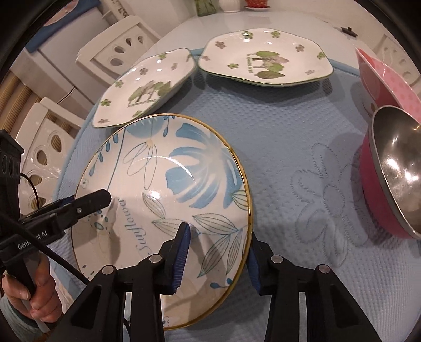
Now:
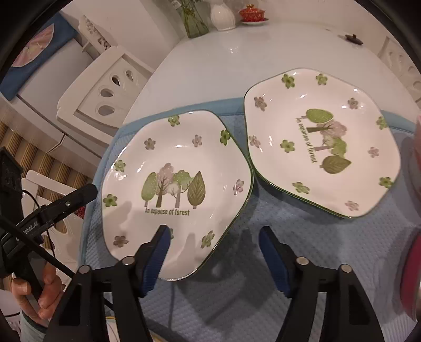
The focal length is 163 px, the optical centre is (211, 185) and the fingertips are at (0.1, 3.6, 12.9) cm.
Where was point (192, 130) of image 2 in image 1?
[172, 60]
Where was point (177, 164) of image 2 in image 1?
[157, 79]
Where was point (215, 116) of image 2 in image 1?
[188, 51]
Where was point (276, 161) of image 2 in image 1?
[219, 69]
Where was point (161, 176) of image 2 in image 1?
[145, 86]
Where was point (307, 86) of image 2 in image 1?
[263, 38]
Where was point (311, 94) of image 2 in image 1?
[264, 43]
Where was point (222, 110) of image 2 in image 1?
[197, 52]
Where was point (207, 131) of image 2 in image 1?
[182, 60]
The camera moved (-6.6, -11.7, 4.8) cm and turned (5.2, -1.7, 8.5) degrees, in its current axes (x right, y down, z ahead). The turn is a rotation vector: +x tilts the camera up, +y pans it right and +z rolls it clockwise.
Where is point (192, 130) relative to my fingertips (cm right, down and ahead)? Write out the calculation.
Match in image 1: (172, 60)
Lens distortion: too large to triangulate
Estimated depth ≈ 18.2 cm
Right of the camera ≈ -2.2 cm
Down from the camera ≈ -6.5 cm
Offset = (right, down, depth) - fingertips = (-2.2, -6.5, 18.2) - (0.1, 3.6, 12.9) = (-2.3, -10.1, 5.3) cm
Between the fingers? no
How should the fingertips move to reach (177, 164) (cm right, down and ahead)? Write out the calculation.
Match in image 1: (157, 79)
Lens distortion: too large to triangulate
Estimated depth ≈ 19.2 cm
Right of the camera ≈ -4.1 cm
Down from the camera ≈ -2.6 cm
Offset = (right, down, depth) - fingertips = (-4.1, -2.6, 19.2) - (0.1, 3.6, 12.9) = (-4.2, -6.2, 6.3) cm
Between the fingers? no
